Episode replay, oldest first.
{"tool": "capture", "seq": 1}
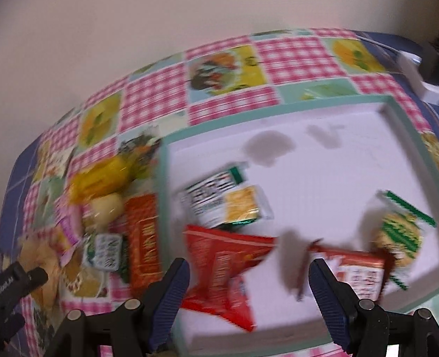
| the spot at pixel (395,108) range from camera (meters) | 0.192 |
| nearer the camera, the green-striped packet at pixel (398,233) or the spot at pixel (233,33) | green-striped packet at pixel (398,233) |
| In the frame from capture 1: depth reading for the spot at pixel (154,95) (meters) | 0.321 |
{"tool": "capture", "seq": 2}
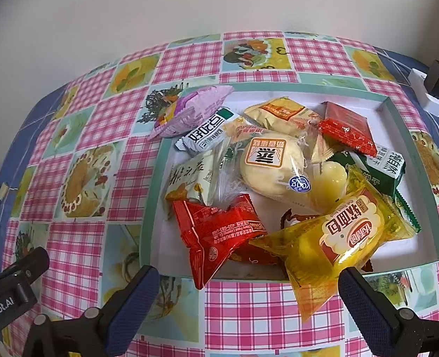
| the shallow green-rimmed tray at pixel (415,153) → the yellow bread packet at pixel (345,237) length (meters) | 0.176 |
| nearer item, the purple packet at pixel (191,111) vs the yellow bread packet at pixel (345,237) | yellow bread packet |
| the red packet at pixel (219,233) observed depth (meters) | 0.139 |
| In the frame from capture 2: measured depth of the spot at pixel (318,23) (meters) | 0.338 |
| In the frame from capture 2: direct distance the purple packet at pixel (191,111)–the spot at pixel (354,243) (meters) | 0.168 |
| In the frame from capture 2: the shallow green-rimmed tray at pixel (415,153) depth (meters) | 0.168 |
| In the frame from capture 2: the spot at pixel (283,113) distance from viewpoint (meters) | 0.203 |
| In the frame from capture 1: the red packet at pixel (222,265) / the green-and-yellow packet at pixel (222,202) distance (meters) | 0.054 |
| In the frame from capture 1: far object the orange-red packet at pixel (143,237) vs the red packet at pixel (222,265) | orange-red packet |
